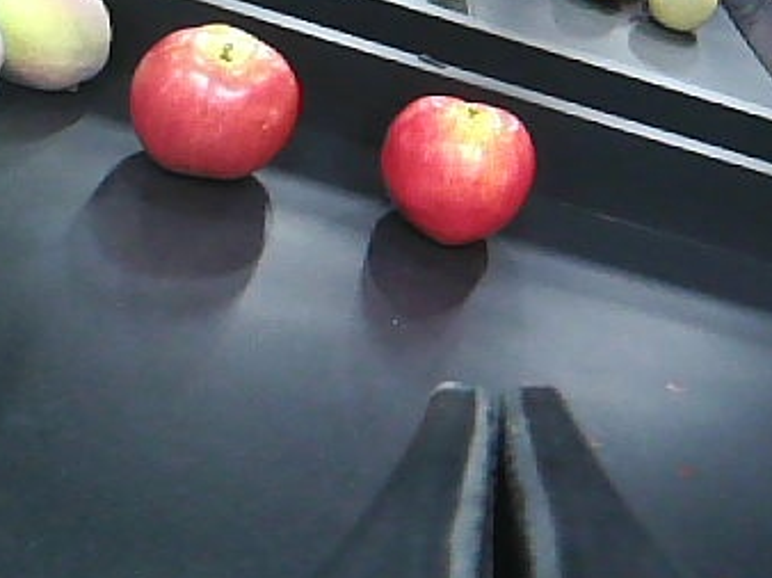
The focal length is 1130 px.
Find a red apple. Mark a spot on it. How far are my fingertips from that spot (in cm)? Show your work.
Where the fingertips would meet: at (497, 469), depth ≈ 12.0 cm
Red apple: at (213, 92), depth ≈ 66.1 cm
Forward = object depth - fingertip depth = 66.1 - 12.0 = 54.1 cm
Right of the fingertips ≈ -16.5 cm
Down from the fingertips ≈ -8.5 cm
Total distance = sqrt(forward^2 + right^2 + down^2) = sqrt(54.1^2 + (-16.5)^2 + (-8.5)^2) = 57.2 cm
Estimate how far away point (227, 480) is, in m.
0.486
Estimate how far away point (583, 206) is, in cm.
85.0
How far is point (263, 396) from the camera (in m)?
0.544
